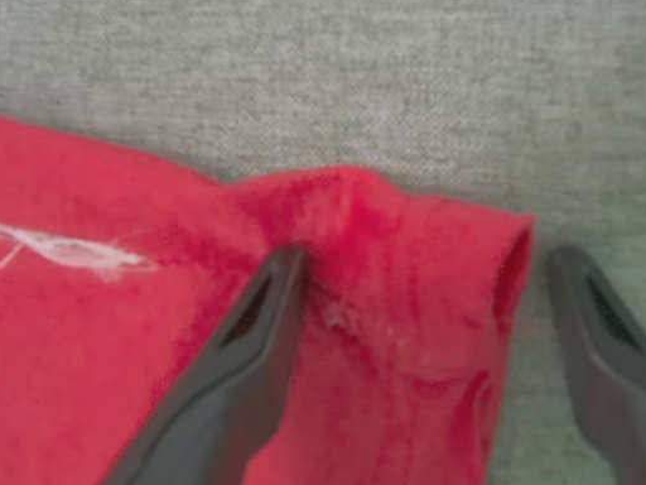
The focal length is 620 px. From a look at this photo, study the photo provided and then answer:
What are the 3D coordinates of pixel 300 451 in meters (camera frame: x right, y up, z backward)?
(-0.003, -0.034, -0.102)

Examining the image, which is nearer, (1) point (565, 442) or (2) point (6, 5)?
(1) point (565, 442)

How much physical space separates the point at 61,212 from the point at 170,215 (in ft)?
0.07

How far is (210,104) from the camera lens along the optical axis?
104 mm

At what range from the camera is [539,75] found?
86mm

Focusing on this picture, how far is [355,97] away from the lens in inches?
3.77

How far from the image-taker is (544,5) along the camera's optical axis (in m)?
0.09

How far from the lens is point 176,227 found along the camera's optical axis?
0.347 feet

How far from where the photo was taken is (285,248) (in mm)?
101

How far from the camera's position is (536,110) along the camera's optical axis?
8.6cm

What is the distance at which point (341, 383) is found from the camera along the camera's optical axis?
9.9 centimetres

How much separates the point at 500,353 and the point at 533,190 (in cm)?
2.5

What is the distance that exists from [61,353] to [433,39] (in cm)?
8.3

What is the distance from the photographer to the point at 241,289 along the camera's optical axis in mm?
104

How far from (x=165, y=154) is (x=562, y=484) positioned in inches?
3.22

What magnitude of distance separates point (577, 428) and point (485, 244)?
31 millimetres

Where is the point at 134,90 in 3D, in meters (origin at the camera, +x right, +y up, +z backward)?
(-0.031, 0.026, -0.109)

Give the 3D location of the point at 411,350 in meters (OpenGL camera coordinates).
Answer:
(0.014, -0.016, -0.093)

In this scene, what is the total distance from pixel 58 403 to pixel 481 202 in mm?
81

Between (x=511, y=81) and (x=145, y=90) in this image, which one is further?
(x=145, y=90)

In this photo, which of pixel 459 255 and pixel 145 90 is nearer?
pixel 459 255
